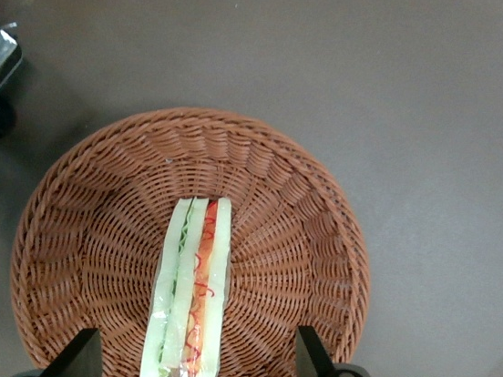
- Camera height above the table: 33.4 centimeters
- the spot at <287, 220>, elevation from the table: 1.7 centimeters
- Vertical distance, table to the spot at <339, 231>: 5.9 centimeters
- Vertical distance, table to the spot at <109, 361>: 1.8 centimeters
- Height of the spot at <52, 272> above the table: 2.9 centimeters
